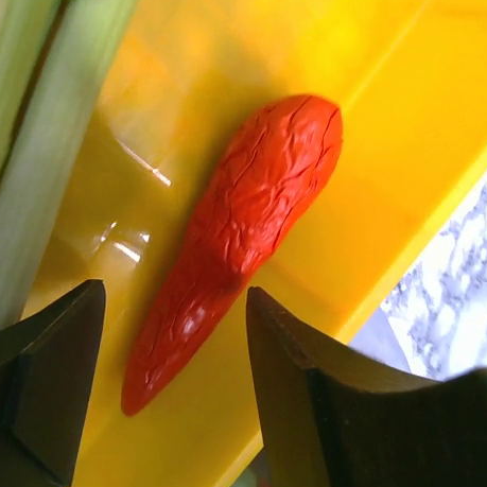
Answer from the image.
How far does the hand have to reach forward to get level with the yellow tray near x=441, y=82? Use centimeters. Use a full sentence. In the gripper's forward direction, the gap from the tips to the yellow tray near x=441, y=82 measures 6.4cm.
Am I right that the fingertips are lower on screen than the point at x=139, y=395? No.
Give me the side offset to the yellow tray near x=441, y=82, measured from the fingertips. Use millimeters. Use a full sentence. To be in line with the yellow tray near x=441, y=82, the fingertips should slide 101mm to the right.
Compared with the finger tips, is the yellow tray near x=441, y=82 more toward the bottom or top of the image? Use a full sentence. The yellow tray near x=441, y=82 is closer to the top edge than the finger tips.
